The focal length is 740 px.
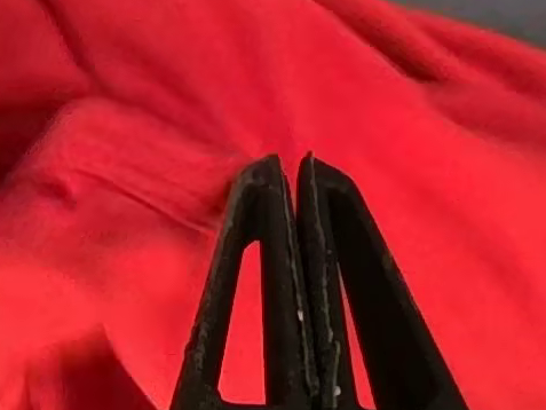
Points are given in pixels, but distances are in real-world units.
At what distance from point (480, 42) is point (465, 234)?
4.1 centimetres

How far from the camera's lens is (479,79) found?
160mm

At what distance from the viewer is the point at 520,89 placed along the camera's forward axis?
6.36 inches

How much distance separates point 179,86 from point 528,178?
2.99 inches

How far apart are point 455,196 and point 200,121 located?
0.06 m

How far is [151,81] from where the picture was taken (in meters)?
0.15

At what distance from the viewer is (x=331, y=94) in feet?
0.51

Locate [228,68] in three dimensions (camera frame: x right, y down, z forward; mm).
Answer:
(-10, -29, 154)

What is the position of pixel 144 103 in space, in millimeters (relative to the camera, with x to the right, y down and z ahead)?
(-28, -22, 156)

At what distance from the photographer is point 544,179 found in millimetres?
159

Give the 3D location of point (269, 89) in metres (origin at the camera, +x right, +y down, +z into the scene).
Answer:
(-0.001, -0.024, 0.155)

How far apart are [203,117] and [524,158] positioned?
6.8cm

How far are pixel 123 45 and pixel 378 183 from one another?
0.06m

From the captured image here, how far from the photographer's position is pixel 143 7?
0.494 ft

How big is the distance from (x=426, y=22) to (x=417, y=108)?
19 mm

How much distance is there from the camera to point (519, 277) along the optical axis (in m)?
0.16

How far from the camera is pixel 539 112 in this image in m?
0.16

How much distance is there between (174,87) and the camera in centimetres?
15.5
